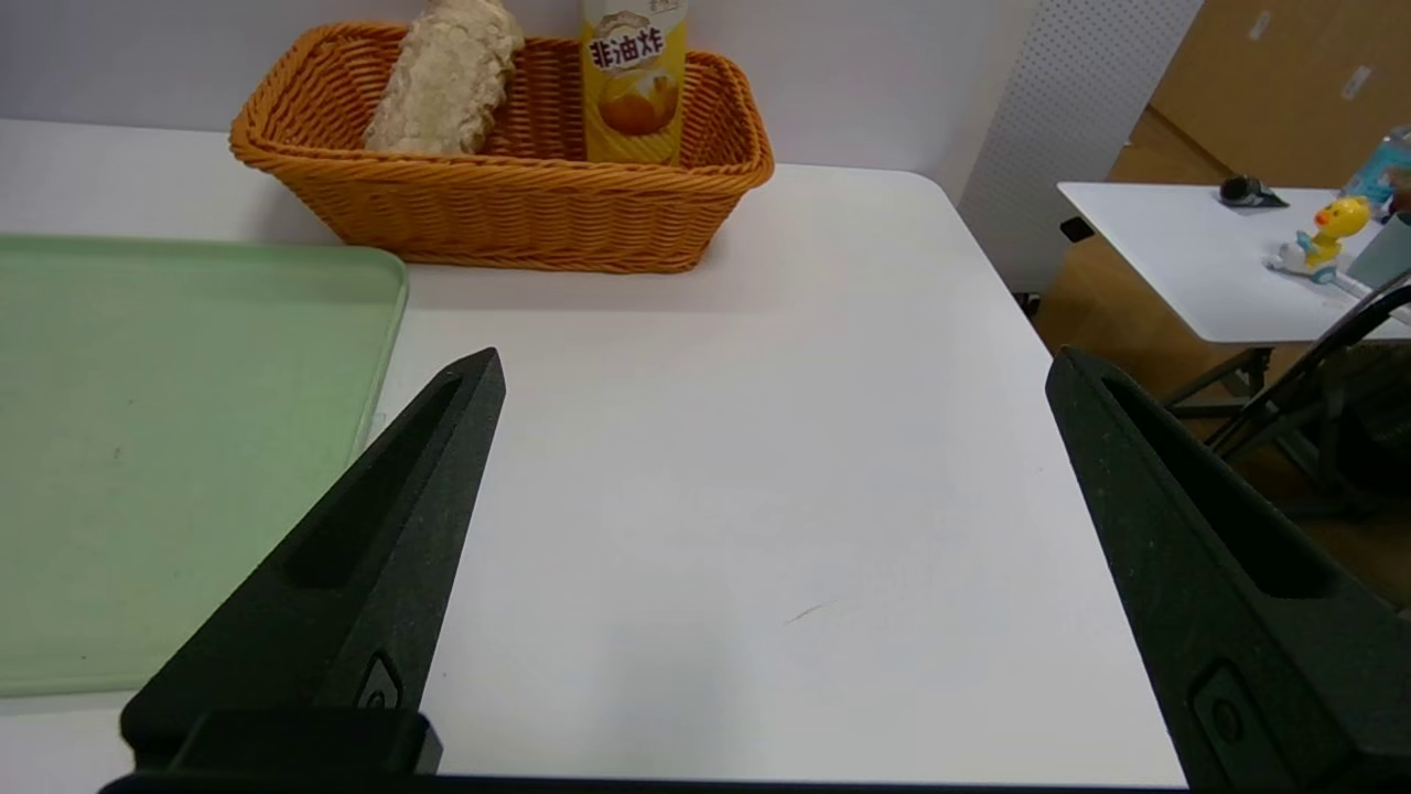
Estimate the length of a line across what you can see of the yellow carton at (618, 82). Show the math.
True size ≈ 6.0 cm
Endpoints: (583, 82), (684, 82)
Size in the image = 684 − 583 = 101 px
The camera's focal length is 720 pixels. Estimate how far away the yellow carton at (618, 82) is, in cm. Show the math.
Distance from the camera = focal length × true size ÷ size in the image = 720 × 6.0 ÷ 101 = 42.8 cm
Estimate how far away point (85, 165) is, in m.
0.49
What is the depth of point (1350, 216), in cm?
103.1
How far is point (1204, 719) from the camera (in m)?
0.08
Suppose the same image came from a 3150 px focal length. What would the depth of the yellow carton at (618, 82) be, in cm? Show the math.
Distance from the camera = focal length × true size ÷ size in the image = 3150 × 6.0 ÷ 101 = 187.1 cm
